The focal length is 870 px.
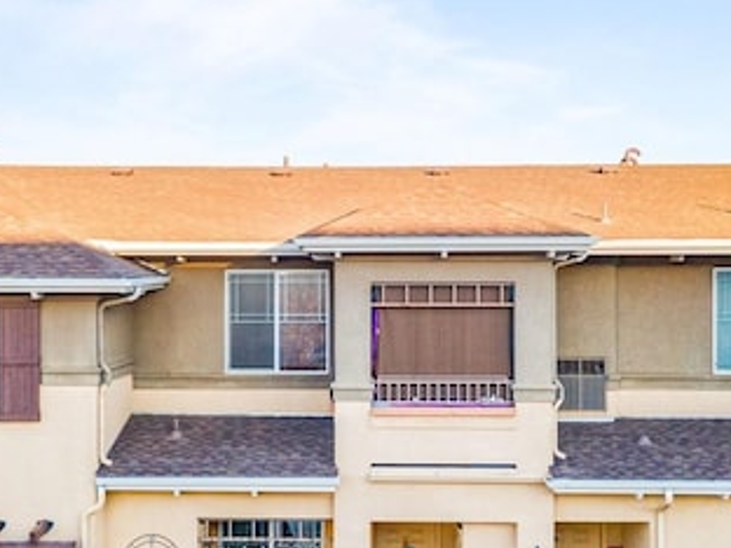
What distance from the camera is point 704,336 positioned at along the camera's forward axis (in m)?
13.0

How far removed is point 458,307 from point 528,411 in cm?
166

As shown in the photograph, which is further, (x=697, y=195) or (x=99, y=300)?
(x=697, y=195)

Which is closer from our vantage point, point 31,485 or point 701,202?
point 31,485

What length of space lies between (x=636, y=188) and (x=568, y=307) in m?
3.14

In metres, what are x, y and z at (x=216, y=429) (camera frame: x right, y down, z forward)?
(-2.16, 2.28, 12.63)

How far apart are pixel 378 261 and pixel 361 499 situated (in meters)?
3.17

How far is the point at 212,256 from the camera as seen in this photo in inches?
519

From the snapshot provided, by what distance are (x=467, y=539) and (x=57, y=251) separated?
657 cm

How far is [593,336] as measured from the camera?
13143 millimetres

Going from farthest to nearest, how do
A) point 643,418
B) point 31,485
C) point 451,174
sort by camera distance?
point 451,174
point 643,418
point 31,485

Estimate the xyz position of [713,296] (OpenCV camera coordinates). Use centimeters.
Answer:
(533, 35, 1307)

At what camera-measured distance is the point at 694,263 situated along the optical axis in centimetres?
1306

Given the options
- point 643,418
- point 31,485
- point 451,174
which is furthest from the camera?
point 451,174

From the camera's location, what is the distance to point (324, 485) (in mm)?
11148

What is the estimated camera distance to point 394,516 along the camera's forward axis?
11354 millimetres

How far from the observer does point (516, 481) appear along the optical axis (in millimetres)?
11269

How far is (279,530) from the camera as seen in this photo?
12.2 meters

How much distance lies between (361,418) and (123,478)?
124 inches

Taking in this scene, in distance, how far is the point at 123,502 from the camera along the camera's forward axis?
450 inches

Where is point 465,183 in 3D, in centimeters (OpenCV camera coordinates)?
(181, -162, 1570)

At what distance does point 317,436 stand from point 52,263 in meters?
4.25

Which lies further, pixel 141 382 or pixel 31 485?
pixel 141 382
